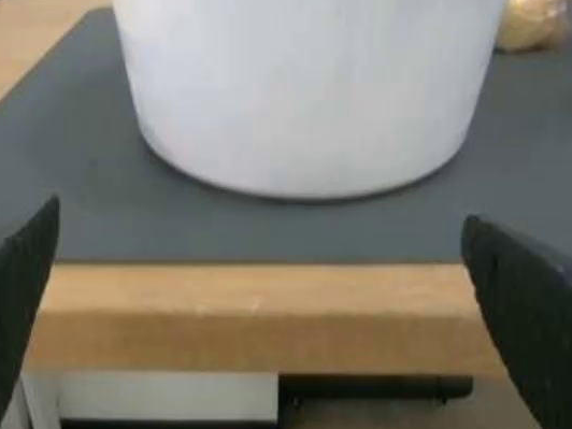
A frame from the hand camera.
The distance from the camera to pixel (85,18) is 53 cm.
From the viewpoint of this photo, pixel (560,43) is 45 cm away.
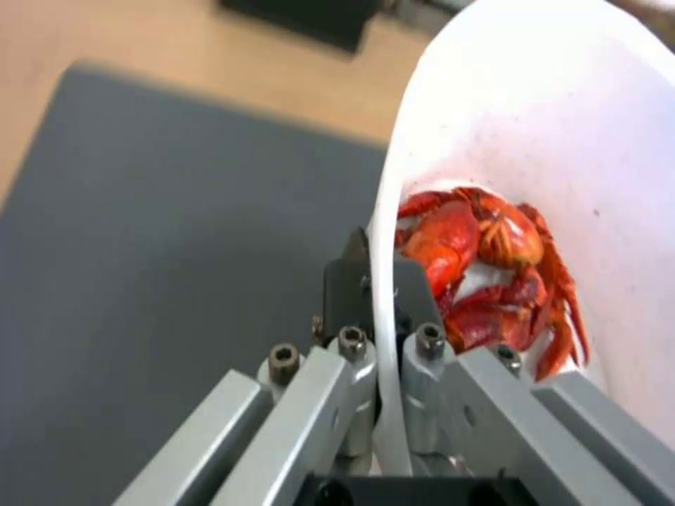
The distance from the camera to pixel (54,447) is 21 cm.
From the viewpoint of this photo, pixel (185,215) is 30 cm away.
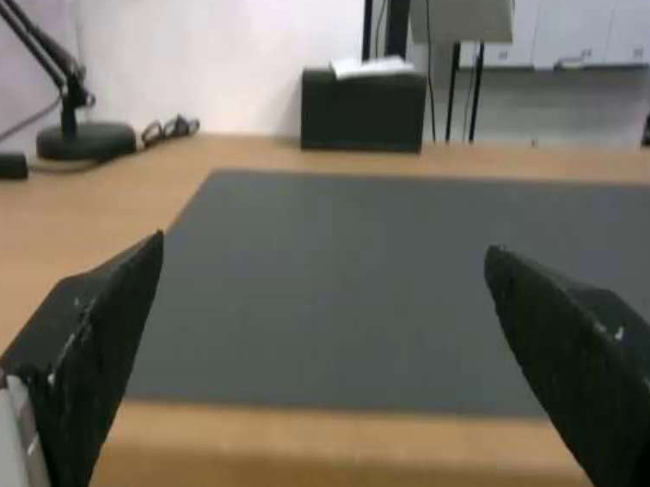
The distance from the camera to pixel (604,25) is 285 cm.
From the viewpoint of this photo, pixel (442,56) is 289 cm away.
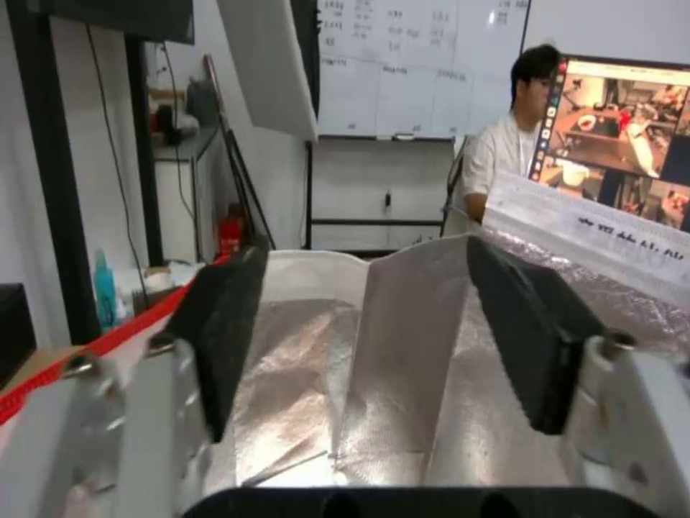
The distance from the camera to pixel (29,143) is 71 cm.
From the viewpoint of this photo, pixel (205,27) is 249 cm away.
